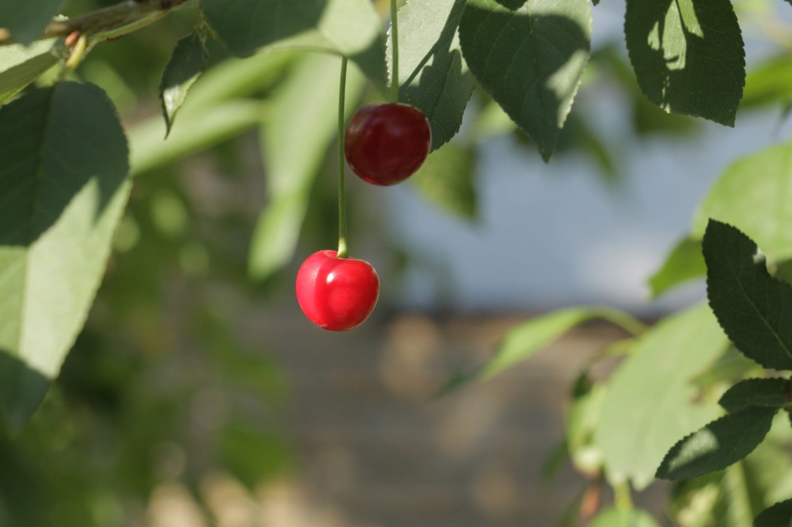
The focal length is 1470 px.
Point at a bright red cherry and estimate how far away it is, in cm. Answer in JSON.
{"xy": [387, 141], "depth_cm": 30.8}
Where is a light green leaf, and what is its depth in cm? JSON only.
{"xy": [26, 235], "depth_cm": 31.6}
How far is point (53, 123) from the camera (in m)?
0.32
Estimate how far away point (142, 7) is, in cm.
30.2
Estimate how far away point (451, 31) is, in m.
0.32
